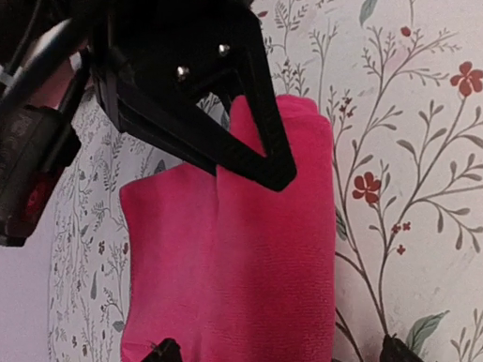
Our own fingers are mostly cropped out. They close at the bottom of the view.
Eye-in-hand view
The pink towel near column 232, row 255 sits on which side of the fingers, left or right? Pretty sure it's left.
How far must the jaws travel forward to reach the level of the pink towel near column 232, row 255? 3.7 centimeters forward.
